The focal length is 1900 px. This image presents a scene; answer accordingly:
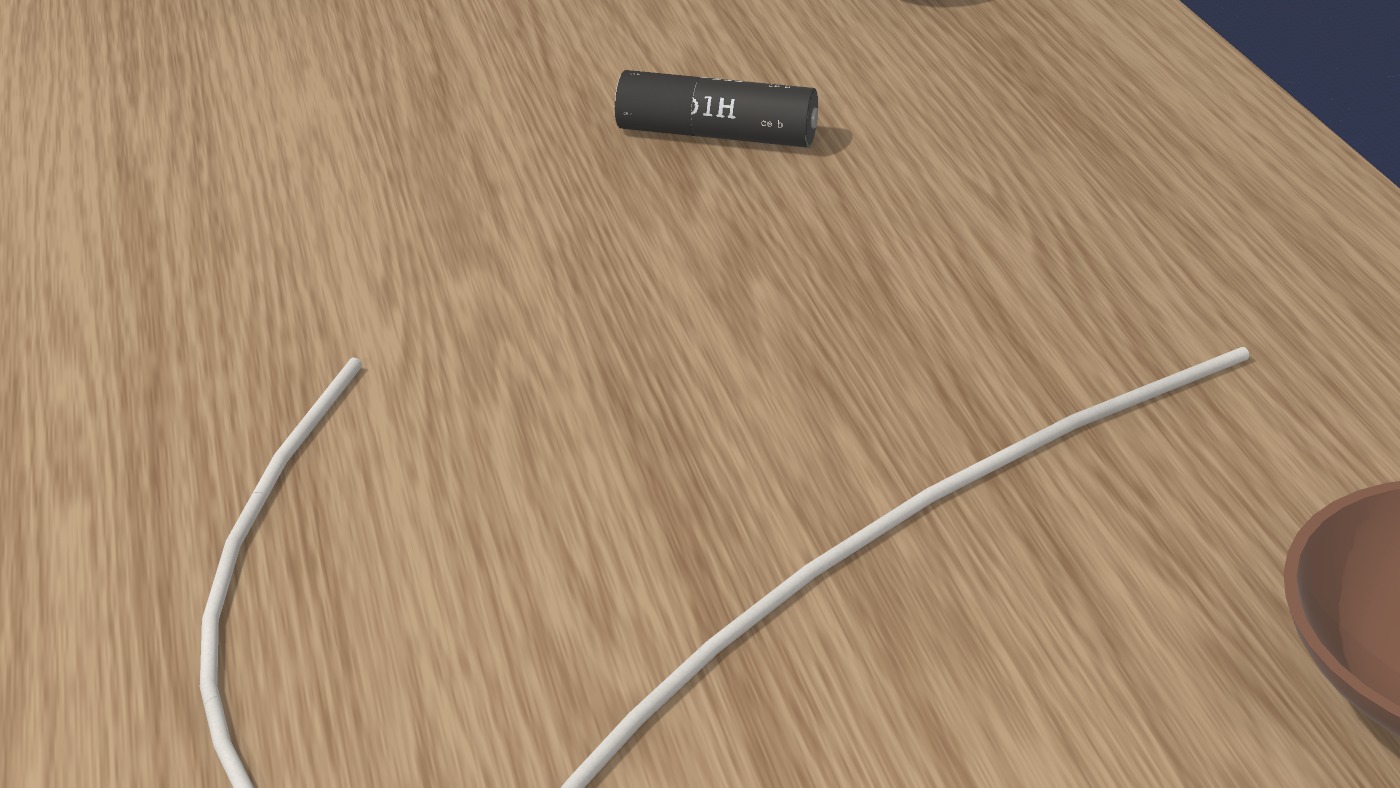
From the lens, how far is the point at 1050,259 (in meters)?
0.611

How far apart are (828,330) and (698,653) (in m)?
0.150

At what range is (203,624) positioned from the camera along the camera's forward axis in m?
0.476

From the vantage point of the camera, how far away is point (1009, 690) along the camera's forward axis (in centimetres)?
45.6

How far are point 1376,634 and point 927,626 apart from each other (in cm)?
10.8

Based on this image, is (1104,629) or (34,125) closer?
(1104,629)

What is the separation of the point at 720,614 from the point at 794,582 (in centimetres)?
2.1

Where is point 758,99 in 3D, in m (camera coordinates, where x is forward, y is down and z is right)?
(0.665, -0.103, 0.020)

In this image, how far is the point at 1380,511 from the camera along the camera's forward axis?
0.475 meters

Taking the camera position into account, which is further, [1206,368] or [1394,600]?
[1206,368]

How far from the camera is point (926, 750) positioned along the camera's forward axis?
44.1 cm

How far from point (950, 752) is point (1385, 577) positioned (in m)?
0.123

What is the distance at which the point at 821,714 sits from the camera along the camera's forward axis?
17.75 inches

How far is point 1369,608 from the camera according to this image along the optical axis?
468 mm

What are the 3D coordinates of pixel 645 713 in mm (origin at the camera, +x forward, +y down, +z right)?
(448, 75, -13)

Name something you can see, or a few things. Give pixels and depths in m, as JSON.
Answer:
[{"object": "battery", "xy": [716, 108], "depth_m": 0.667}]

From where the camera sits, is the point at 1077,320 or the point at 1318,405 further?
the point at 1077,320

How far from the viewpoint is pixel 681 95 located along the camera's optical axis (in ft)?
2.199
